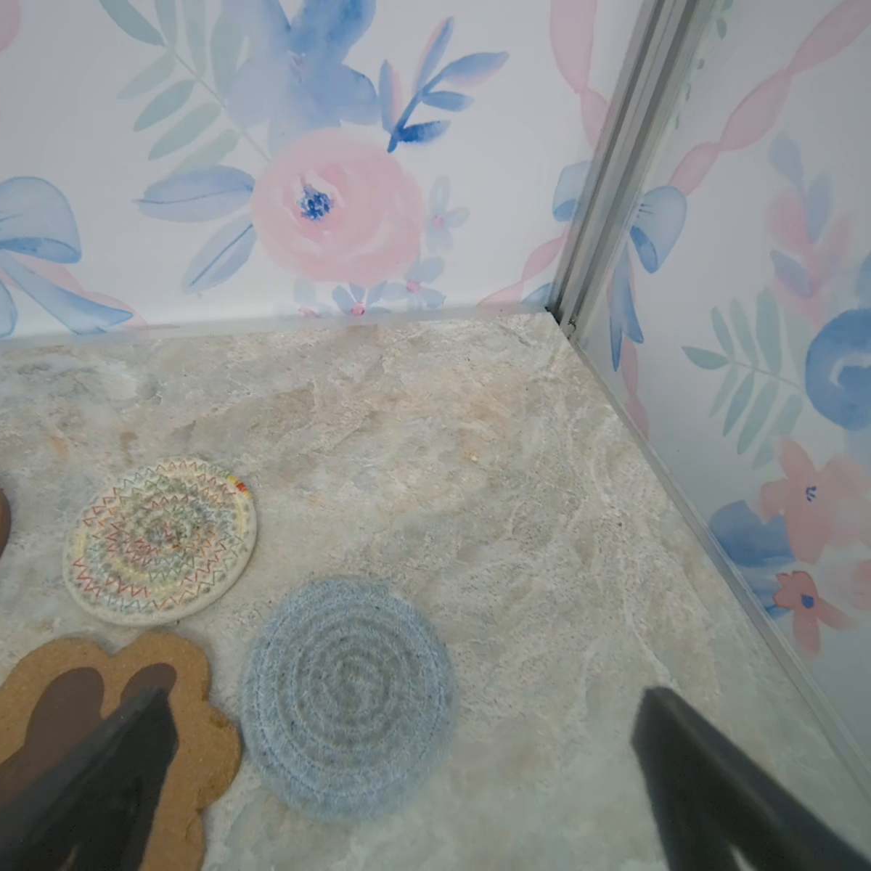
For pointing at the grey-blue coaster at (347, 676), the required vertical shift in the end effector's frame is down.
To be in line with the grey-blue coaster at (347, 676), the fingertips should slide 1 inch left.
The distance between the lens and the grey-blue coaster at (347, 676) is 10 inches.
